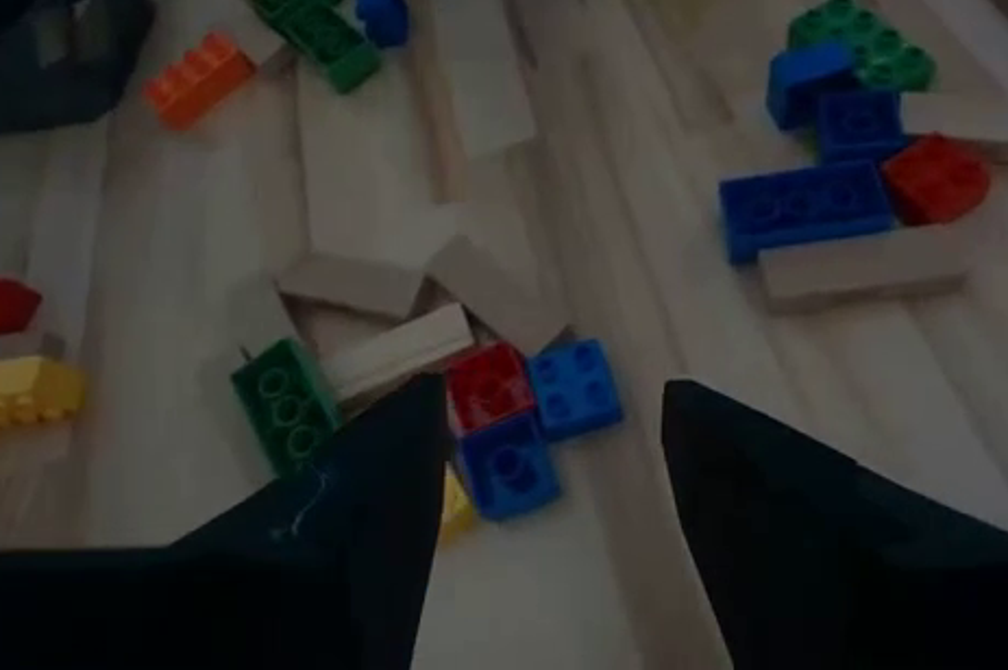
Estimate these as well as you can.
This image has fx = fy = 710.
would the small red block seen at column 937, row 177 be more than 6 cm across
No.
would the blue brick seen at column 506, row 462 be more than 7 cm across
No.
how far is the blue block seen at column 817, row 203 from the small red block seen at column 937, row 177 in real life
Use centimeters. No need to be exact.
5 cm.
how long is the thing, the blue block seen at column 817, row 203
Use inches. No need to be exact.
3 in.
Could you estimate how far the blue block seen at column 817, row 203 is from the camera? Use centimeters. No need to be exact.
30 cm.
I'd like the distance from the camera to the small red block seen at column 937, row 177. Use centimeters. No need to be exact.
29 cm.
